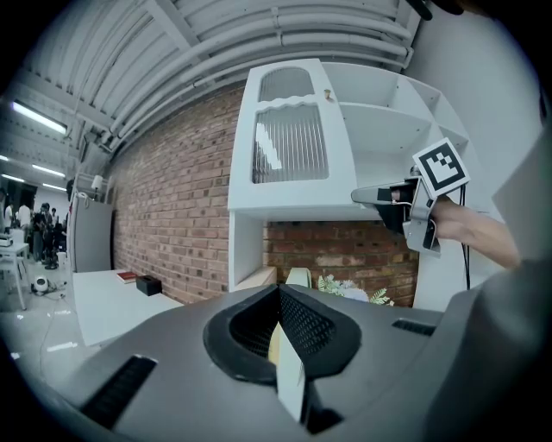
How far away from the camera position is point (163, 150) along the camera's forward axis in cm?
88.7

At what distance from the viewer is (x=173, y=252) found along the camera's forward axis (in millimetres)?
721

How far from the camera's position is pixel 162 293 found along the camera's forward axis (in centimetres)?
71.6

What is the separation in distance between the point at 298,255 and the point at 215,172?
66.0 centimetres

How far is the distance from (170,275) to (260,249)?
74.9 cm

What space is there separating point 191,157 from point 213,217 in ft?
1.680

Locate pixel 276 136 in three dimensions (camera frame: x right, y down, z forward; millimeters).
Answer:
(0, -215, 305)

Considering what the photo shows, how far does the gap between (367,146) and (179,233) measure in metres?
1.123

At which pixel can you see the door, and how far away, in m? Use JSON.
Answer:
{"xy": [289, 142], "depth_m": 0.295}

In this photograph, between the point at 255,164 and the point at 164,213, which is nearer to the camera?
the point at 255,164

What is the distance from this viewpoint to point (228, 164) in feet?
2.288

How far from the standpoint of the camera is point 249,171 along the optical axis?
30.3cm

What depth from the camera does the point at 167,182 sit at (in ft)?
2.647

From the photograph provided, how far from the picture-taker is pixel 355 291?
28.5 centimetres

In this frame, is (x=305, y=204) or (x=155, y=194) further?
(x=155, y=194)

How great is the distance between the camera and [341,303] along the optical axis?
71 mm

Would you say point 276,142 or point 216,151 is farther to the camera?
point 216,151

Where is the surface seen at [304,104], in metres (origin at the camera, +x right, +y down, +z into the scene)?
(0.082, -0.331, 0.299)
